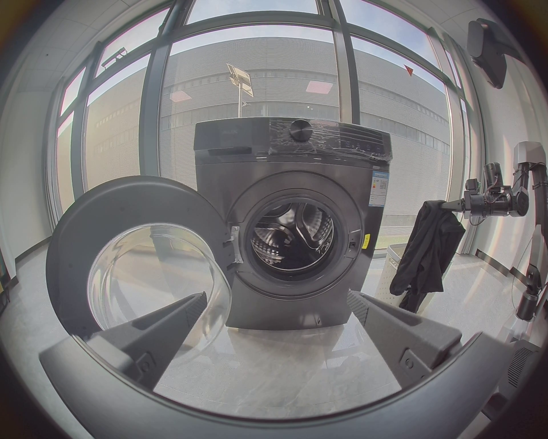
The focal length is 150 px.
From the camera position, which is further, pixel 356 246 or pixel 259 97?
pixel 259 97

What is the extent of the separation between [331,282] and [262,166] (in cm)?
47.0

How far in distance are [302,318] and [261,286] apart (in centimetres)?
25.2

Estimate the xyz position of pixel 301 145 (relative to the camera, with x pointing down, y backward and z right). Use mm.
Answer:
(-191, -355, 73)

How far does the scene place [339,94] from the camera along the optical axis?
827 millimetres

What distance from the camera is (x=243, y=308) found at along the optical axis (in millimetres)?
544

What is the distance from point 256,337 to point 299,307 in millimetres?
264

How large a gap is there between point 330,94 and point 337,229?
1051mm

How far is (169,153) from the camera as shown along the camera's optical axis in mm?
976

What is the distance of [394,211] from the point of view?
1.112 m

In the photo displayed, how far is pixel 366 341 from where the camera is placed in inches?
19.59

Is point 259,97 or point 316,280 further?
point 259,97

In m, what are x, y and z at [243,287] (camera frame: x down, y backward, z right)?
(0.248, -0.506, -0.106)

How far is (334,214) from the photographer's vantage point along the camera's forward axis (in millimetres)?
425

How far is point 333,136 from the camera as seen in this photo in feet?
1.152

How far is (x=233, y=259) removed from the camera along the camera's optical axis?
42.6cm

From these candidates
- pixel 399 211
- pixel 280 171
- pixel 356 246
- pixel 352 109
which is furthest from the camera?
pixel 399 211

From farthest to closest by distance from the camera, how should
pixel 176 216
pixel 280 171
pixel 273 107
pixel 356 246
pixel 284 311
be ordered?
pixel 273 107
pixel 284 311
pixel 356 246
pixel 280 171
pixel 176 216

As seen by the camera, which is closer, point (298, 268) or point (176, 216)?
point (176, 216)

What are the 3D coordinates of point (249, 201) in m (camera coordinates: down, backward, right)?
(-0.050, -0.418, -0.066)

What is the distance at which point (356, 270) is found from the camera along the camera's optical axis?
19.22 inches

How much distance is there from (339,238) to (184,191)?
17.73 inches

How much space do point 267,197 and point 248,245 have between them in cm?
16.3
